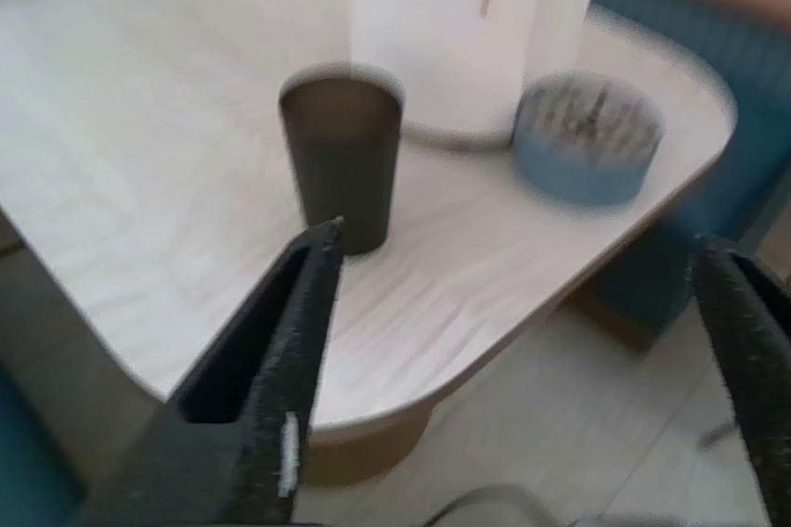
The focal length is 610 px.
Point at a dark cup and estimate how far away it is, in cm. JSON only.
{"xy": [339, 99], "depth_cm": 39.6}
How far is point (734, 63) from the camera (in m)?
1.337
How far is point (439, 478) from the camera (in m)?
1.005
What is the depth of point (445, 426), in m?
1.152
